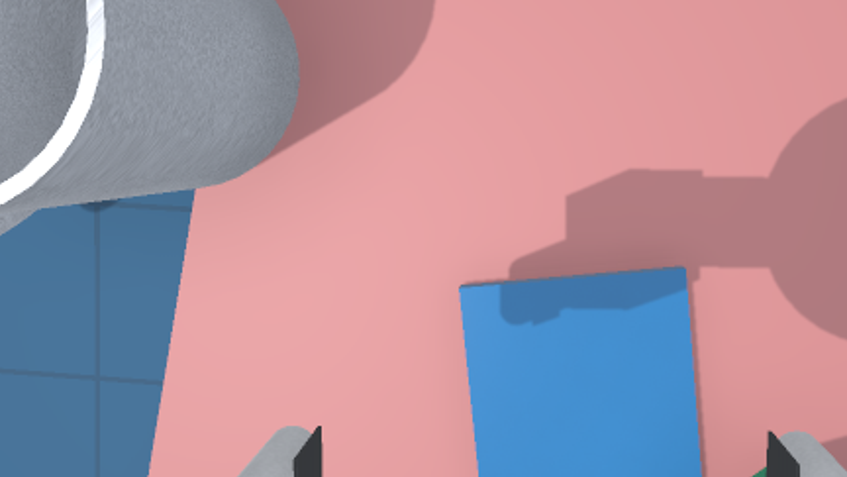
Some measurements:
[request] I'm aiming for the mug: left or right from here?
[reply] left
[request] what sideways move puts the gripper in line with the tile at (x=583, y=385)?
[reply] right: 1.4 centimeters
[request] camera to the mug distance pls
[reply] 20.5 centimeters
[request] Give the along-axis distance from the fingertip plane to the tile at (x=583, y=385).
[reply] 8.6 centimeters
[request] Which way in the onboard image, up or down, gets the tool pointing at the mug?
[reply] up
